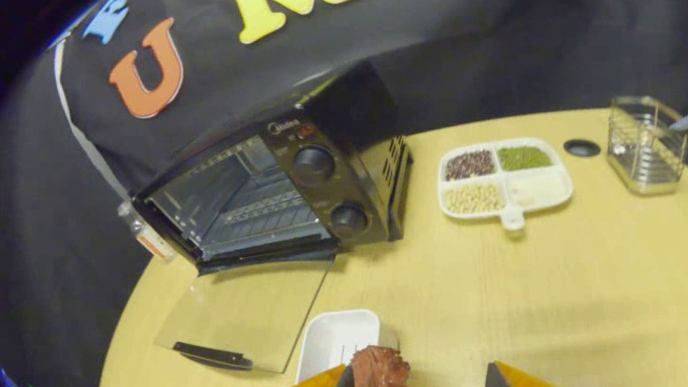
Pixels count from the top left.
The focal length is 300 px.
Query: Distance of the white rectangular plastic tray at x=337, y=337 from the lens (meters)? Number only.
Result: 0.240
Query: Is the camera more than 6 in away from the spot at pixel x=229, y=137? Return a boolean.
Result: True
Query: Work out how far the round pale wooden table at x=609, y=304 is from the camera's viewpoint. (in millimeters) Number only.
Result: 161
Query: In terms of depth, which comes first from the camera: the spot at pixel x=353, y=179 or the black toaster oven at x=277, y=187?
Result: spot at pixel x=353, y=179
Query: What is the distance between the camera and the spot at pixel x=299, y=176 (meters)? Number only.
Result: 0.274
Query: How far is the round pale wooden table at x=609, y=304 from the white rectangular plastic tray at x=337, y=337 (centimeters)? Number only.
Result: 24.7
